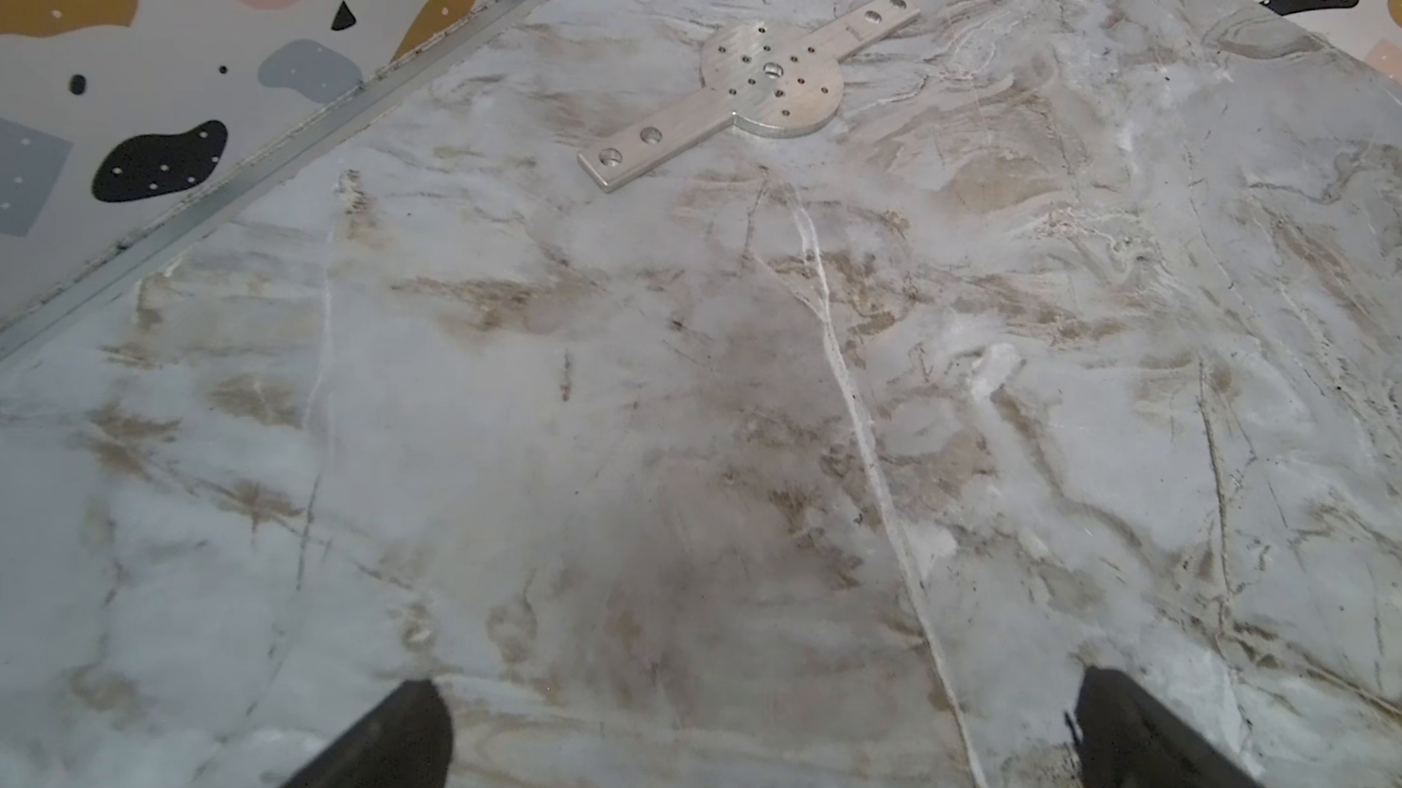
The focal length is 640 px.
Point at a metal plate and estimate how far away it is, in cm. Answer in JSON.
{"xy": [780, 82], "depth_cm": 28.7}
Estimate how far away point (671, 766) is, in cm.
17.2
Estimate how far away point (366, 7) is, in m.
0.294
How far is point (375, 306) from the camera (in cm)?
21.4
